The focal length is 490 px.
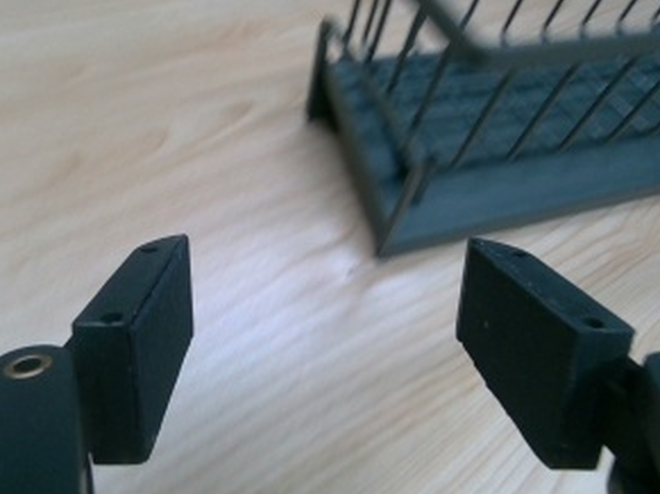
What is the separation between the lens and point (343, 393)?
184 mm

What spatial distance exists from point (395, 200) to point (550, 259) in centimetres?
8.6

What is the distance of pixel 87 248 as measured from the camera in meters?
0.192

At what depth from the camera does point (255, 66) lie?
0.921 feet

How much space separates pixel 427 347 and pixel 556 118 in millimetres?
145

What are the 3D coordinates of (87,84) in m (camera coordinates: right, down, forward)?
(-0.127, -0.085, 0.245)

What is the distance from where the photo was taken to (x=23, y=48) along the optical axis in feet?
0.820

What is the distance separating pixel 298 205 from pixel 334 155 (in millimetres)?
40

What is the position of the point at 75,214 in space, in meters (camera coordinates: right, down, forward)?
(-0.108, -0.014, 0.199)

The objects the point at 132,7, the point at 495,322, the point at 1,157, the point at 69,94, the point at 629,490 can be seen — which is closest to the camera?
the point at 629,490

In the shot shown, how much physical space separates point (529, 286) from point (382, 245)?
131 mm

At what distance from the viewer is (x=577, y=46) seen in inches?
6.40

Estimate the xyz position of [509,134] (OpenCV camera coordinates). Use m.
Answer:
(0.086, -0.055, 0.248)

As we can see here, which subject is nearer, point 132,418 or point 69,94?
point 132,418

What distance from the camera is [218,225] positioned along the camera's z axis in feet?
0.697

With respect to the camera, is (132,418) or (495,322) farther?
(495,322)

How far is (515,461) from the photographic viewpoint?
183 mm

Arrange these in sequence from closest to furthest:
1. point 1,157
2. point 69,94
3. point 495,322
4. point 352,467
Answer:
point 495,322
point 352,467
point 1,157
point 69,94

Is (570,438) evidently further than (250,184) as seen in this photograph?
No

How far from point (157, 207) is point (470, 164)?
0.145m

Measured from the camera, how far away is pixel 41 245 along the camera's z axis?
0.187m

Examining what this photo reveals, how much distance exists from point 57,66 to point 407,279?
0.695ft

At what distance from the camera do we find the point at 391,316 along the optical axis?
206 millimetres
